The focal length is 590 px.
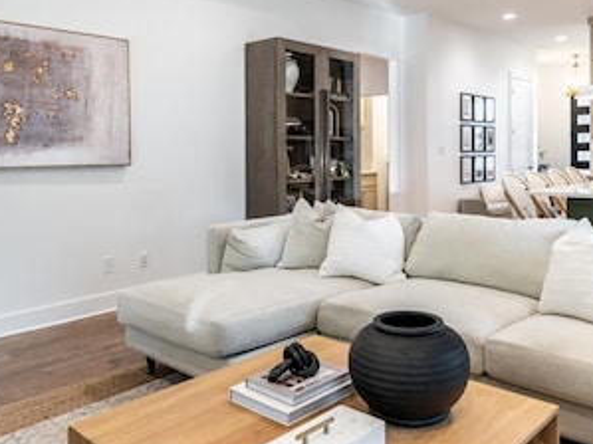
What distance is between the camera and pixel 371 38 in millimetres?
6420

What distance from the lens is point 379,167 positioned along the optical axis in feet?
23.5

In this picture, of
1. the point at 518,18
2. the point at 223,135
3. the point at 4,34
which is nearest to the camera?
the point at 4,34

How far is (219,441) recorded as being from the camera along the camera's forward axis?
1.60 meters

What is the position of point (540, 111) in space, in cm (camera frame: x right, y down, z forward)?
(470, -212, 1078)

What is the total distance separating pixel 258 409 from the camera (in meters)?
1.74

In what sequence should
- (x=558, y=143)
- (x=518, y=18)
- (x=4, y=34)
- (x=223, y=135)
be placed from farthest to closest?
(x=558, y=143) → (x=518, y=18) → (x=223, y=135) → (x=4, y=34)

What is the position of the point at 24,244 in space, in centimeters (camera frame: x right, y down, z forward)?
(-176, 13, 399)

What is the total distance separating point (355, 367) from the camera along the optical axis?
1636 millimetres

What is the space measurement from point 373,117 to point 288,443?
19.7ft

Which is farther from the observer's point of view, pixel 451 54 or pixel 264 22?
pixel 451 54

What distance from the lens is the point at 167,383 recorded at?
3085 mm

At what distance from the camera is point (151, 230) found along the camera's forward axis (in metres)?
4.63

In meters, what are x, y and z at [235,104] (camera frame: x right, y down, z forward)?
(-0.52, -1.04, 5.04)

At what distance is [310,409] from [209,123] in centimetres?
354

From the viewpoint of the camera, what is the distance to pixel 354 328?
2.71 meters

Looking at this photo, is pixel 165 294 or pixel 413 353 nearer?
pixel 413 353

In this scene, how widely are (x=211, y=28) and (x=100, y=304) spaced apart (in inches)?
92.1

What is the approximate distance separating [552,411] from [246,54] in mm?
4090

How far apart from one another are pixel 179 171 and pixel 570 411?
3.42 metres

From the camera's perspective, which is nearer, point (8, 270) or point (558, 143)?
point (8, 270)

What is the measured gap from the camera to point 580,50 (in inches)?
365

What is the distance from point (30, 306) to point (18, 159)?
38.2 inches
